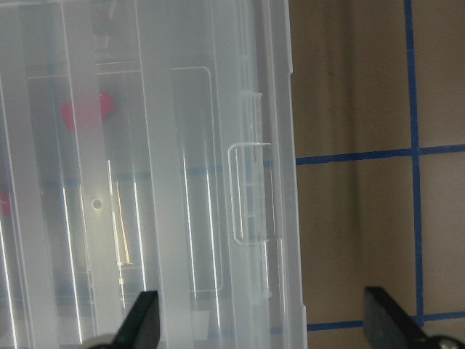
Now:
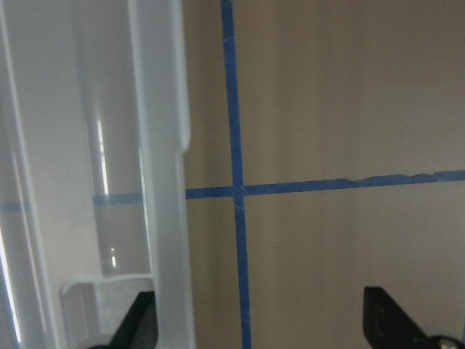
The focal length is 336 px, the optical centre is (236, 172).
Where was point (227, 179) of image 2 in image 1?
[407, 144]
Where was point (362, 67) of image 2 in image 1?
out of view
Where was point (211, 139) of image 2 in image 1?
[397, 116]
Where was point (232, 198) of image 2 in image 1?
[410, 157]
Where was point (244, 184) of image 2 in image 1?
[419, 147]
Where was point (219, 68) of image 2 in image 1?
[403, 69]
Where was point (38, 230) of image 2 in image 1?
[275, 182]
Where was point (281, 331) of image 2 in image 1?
[444, 260]
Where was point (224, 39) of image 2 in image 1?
[407, 50]
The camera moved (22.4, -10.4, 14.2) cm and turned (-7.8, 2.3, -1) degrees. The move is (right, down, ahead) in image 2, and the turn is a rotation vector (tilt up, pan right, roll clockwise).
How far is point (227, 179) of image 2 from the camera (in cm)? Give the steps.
Same point in image 1: (407, 144)
Lens distortion: small
With the camera's turn undone = (407, 144) rotated by (7.8, -2.3, 1) degrees = (394, 101)
Parallax in x = 394 - 227 = 167 px
Pixels from centre = 394 - 236 = 158 px
Depth = (focal length * move right - pixels from centre * move ahead) / parallax = (336 * 22.4 - 158 * 14.2) / 167 = (7526.4 - 2243.6) / 167 = 5282.8 / 167 = 31.6 cm
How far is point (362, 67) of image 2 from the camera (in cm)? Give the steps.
Same point in image 1: out of view, so can't triangulate
Estimated depth: about 29.8 cm
